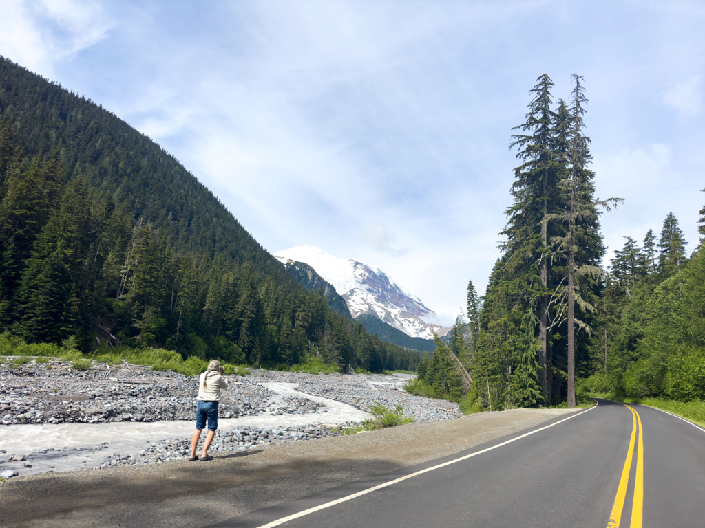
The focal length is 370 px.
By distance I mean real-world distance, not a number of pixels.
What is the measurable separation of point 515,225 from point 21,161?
55.8 m

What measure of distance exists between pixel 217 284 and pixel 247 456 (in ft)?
215

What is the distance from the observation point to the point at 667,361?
31016 millimetres

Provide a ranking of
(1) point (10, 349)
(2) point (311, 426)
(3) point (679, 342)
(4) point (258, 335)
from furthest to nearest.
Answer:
(4) point (258, 335) > (3) point (679, 342) > (1) point (10, 349) > (2) point (311, 426)

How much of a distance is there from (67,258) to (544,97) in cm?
4150

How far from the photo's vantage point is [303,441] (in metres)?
9.84

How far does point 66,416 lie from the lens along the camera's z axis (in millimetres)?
14820

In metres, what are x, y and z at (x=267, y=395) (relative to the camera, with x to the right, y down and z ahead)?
(-6.91, 10.71, 30.41)

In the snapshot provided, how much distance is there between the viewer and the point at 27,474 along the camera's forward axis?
855 cm

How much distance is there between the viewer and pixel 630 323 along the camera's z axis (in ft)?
145

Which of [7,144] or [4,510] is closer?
[4,510]

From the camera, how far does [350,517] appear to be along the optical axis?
15.0 feet

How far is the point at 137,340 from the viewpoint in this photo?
44.1 metres

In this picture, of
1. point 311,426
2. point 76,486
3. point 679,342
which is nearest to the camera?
point 76,486

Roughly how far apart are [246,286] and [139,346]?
3160 cm

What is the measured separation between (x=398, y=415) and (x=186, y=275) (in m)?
50.6

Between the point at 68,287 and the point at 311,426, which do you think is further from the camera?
the point at 68,287

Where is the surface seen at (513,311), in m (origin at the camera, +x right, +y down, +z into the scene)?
(11.31, 3.30, 26.22)

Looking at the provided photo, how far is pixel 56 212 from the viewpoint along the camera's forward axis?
118 feet

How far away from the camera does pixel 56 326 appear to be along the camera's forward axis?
30578 mm

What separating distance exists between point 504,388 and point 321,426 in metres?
15.5

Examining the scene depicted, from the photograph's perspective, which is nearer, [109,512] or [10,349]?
[109,512]

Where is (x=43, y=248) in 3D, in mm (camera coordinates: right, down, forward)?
(-26928, -1348, 32562)
